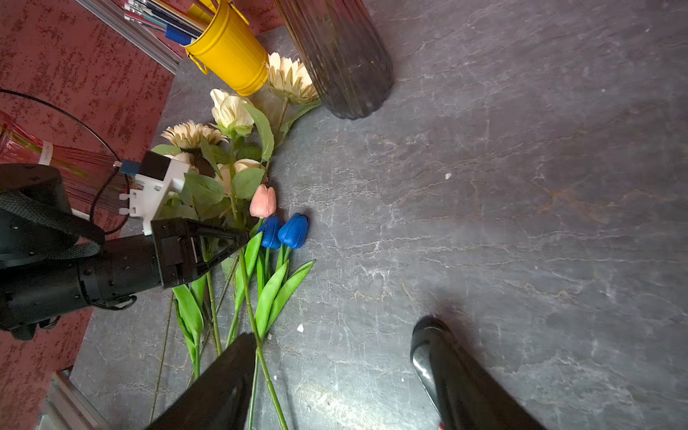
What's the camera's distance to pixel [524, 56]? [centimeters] 26.3
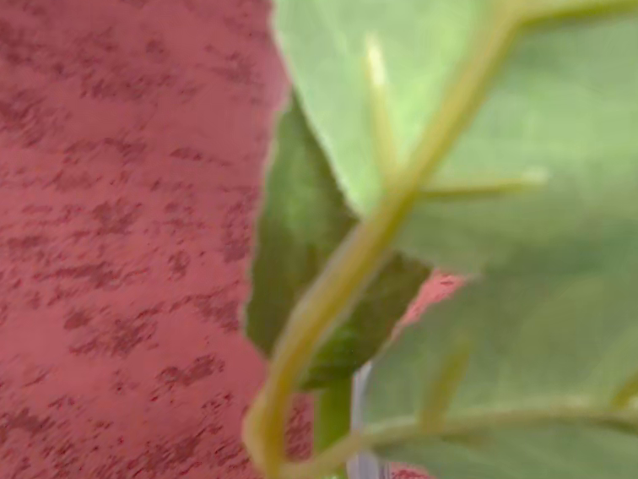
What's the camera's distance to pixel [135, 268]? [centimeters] 30.0
